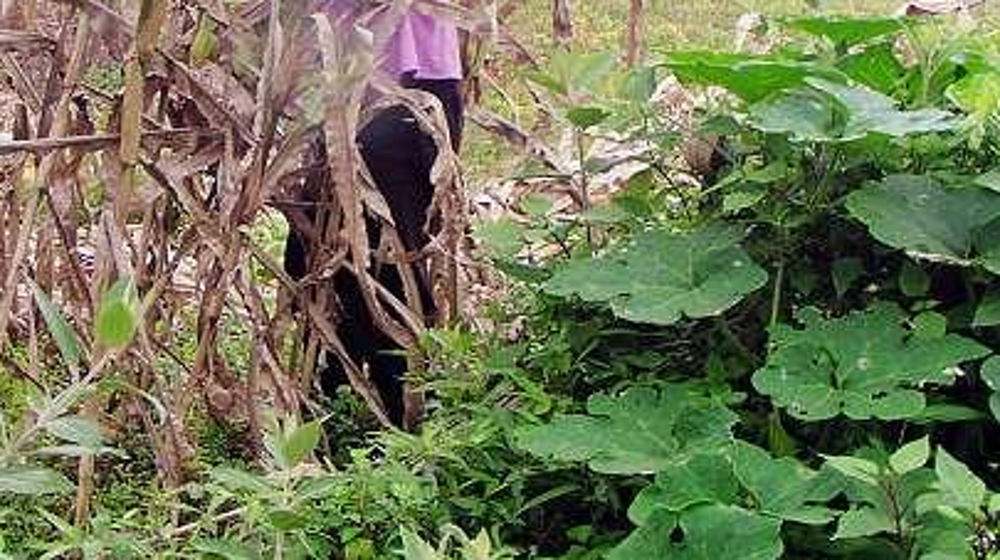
The dark trousers at (411, 213) is approximately 32 cm in width.
The dark trousers at (411, 213) lies at roughly 442 cm from the camera.
